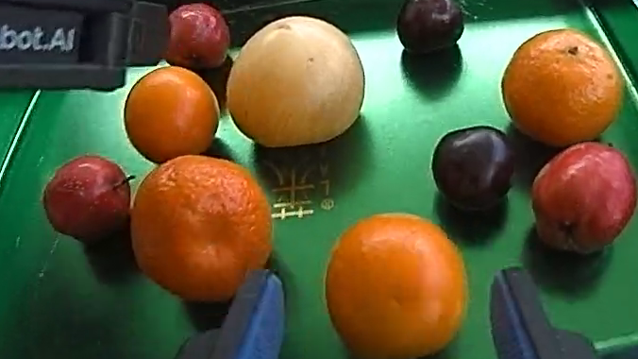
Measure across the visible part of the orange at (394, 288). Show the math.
Physical size ~ 3.9 cm
Endpoints: (326, 294), (466, 282)
Size in the image = sqrt((466 - 326)**2 + (294 - 282)**2) = 141 px
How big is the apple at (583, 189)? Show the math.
Physical size ~ 3.4 cm
Endpoints: (576, 144), (593, 252)
Size in the image = sqrt((593 - 576)**2 + (252 - 144)**2) = 109 px
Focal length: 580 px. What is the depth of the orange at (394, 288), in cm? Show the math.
Depth = focal length * physical size / size in the image = 580 * 3.9 / 141 = 16.0 cm
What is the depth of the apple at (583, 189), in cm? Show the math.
Depth = focal length * physical size / size in the image = 580 * 3.4 / 109 = 18.1 cm
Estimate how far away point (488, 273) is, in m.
0.181
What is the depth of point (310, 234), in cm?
19.8
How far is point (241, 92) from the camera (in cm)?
21.1
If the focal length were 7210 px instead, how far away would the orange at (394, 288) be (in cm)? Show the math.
Depth = focal length * physical size / size in the image = 7210 * 3.9 / 141 = 199.4 cm
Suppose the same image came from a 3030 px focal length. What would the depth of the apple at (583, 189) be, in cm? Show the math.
Depth = focal length * physical size / size in the image = 3030 * 3.4 / 109 = 94.5 cm
